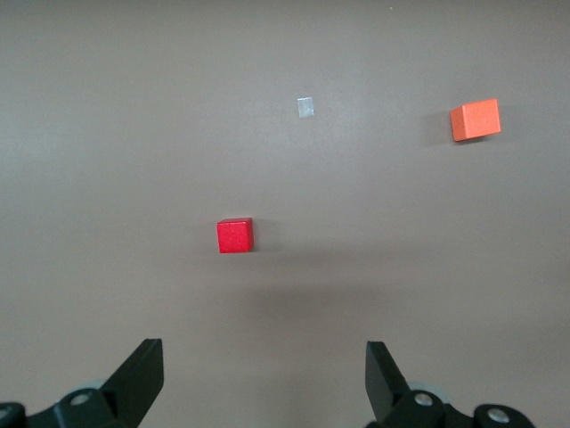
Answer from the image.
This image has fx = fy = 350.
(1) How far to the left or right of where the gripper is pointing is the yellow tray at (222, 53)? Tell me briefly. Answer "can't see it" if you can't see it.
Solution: can't see it
